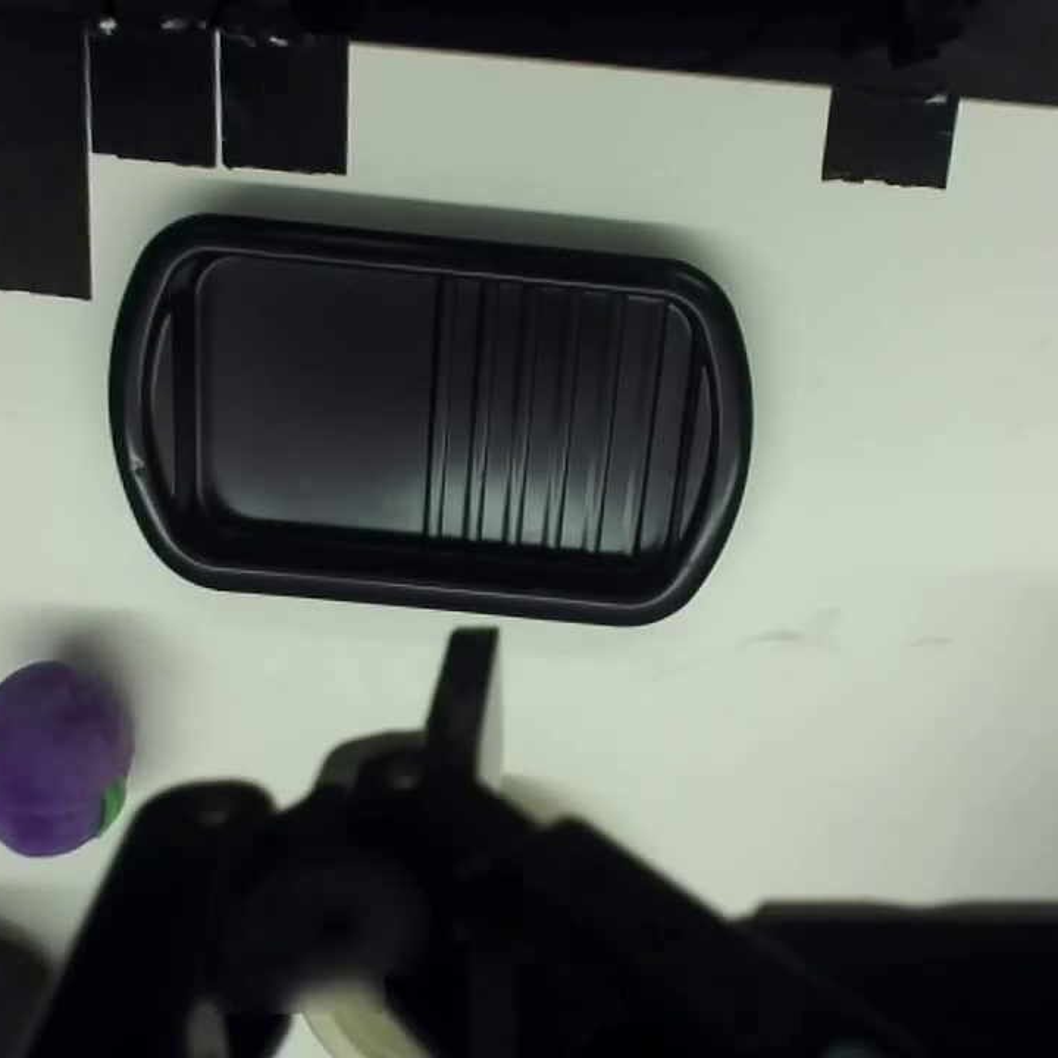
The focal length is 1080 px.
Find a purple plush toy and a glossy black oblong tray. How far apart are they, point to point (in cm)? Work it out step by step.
Purple plush toy: pixel (58, 725), depth ≈ 45.2 cm
Glossy black oblong tray: pixel (435, 416), depth ≈ 45.8 cm
Difference in the image plane ≈ 20.4 cm
Depth difference = 45.8 - 45.2 = 0.6 cm
Total distance = √(difference in the image plane² + depth difference²) = √(20.4² + 0.6²) = 20.4 cm
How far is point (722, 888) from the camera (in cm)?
53.7
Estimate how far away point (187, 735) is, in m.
0.51
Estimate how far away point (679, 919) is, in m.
0.09
